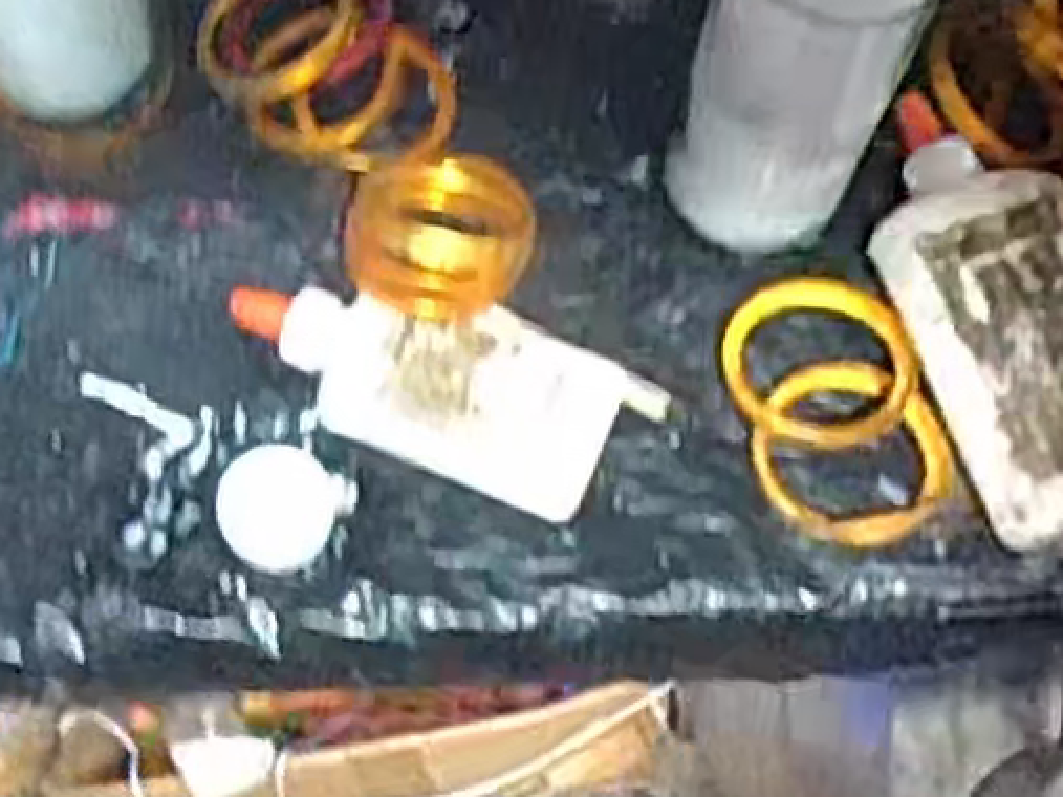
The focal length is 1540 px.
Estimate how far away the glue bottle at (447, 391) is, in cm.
55.3
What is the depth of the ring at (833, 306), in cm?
56.0
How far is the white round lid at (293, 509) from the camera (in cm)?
54.3
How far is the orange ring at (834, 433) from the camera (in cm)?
55.0
